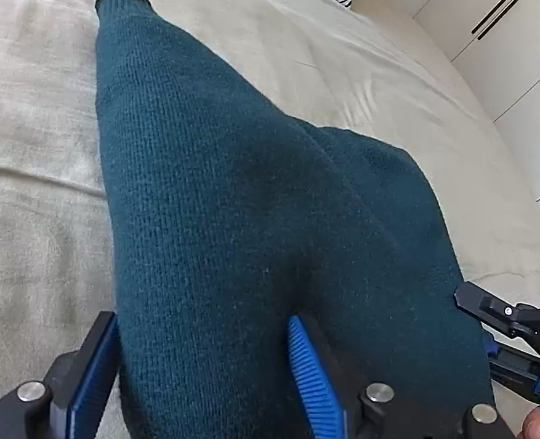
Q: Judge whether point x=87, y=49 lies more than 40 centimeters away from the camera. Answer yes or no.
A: No.
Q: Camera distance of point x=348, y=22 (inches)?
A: 25.2 inches.
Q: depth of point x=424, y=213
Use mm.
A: 259 millimeters.
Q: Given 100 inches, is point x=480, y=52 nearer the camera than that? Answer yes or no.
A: Yes.
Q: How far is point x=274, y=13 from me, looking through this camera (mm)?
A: 426 millimeters.
